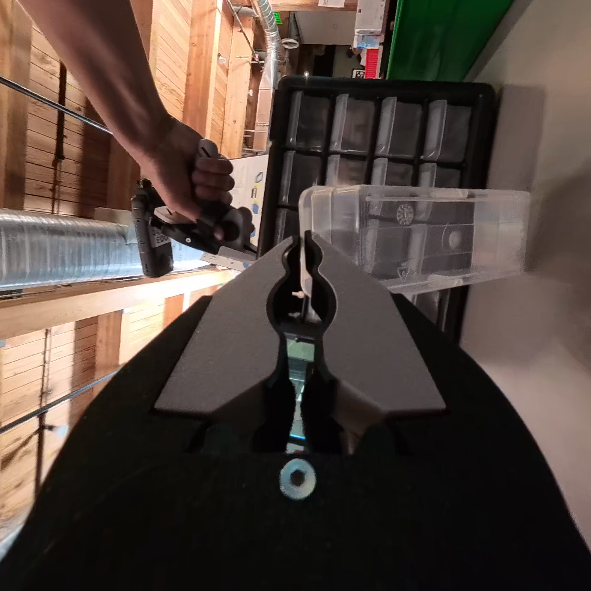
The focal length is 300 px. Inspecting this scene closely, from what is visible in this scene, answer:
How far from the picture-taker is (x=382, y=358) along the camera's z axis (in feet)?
0.25

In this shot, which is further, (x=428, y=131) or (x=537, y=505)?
(x=428, y=131)

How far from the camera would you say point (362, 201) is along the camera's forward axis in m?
0.14

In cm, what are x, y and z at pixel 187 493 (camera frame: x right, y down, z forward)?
(-1.7, 3.1, 5.2)

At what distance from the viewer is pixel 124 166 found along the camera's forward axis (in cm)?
315.9

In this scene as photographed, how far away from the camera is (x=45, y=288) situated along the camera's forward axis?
2525 mm

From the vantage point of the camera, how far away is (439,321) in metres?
0.30

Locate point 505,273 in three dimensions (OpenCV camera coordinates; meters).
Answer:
(0.130, -0.015, 0.182)

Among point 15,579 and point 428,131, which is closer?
point 15,579

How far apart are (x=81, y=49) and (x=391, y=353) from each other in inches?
12.75

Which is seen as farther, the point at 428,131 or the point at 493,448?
the point at 428,131

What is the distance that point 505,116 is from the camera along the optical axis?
0.803 feet

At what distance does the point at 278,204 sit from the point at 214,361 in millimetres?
264

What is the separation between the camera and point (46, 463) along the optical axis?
3232mm

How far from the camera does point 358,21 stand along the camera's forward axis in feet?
7.26

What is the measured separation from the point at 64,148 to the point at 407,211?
141.05 inches

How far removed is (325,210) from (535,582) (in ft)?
0.41

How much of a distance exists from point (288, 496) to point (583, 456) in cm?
16.0

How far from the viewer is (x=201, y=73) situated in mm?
4083

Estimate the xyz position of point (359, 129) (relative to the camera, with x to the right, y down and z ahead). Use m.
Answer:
(0.067, -0.171, 0.292)
